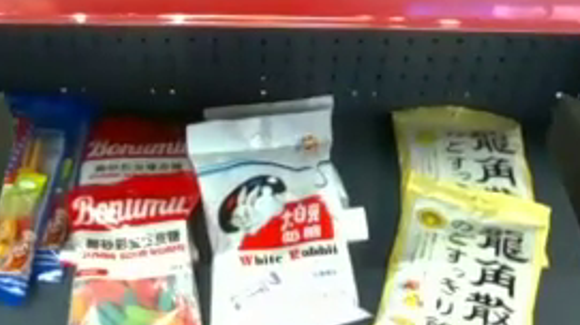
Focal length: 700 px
What's the camera's distance to the spot at pixel [478, 105]? No need to be exact. 78 centimetres
What's the camera's distance to the spot at pixel [367, 238]? No need to be exact. 67 centimetres
What's the camera's distance to the spot at pixel [309, 199]? No need to be exact. 66 centimetres
What's the camera's distance to the spot at pixel [219, 9]? No need to be exact. 29 centimetres
What's the camera's distance to the spot at pixel [268, 289]? No need to be exact. 62 centimetres
What's the camera's distance to the spot at pixel [309, 103]? No need to be exact. 75 centimetres
